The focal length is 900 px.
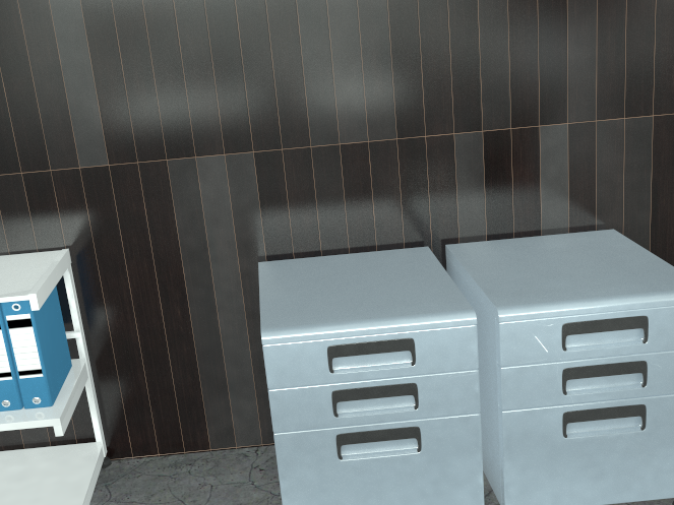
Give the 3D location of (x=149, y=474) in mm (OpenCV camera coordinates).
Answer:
(-537, 636, 2574)

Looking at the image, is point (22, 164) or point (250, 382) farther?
point (250, 382)

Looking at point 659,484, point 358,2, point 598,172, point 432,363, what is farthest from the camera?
point 598,172

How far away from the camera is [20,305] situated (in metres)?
2.11

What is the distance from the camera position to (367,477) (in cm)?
208

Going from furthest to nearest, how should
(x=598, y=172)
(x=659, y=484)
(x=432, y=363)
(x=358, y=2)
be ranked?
1. (x=598, y=172)
2. (x=358, y=2)
3. (x=659, y=484)
4. (x=432, y=363)

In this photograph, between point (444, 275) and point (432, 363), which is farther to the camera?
point (444, 275)

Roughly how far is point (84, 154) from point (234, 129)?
40cm

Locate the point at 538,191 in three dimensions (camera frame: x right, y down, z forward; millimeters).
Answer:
(549, -167, 2492)

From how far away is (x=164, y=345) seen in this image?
2541mm

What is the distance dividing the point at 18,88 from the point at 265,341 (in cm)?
96

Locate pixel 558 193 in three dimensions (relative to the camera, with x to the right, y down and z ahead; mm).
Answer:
(606, -162, 2499)

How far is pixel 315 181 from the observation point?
242 centimetres

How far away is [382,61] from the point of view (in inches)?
92.4

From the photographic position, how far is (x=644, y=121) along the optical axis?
2459mm

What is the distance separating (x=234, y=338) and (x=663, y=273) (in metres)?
1.15

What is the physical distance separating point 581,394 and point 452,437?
30 centimetres

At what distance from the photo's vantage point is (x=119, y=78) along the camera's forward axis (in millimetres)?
2295

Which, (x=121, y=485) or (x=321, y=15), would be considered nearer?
(x=321, y=15)

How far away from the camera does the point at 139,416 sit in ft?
8.57

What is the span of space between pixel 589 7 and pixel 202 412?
5.05ft

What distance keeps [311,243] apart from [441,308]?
584 millimetres

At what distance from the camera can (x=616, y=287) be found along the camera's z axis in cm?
206
